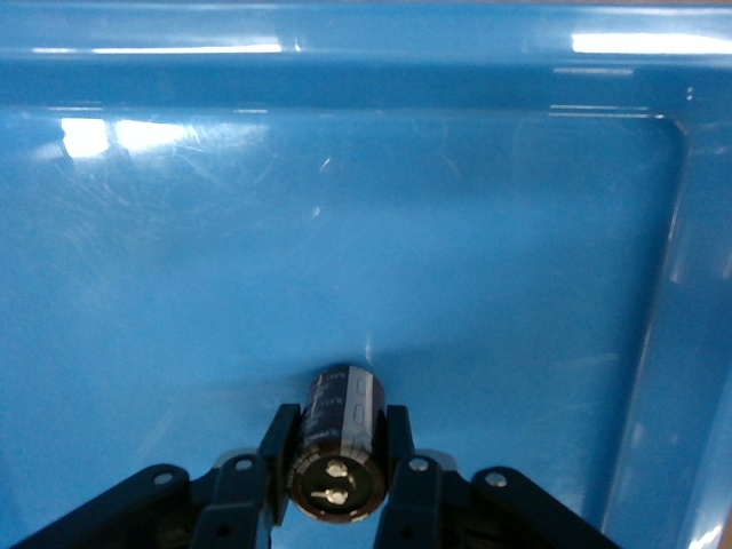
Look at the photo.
- the capacitor grip opening: 26 mm
- the capacitor end-to-end length: 53 mm
- distance camera to the capacitor: 123 mm
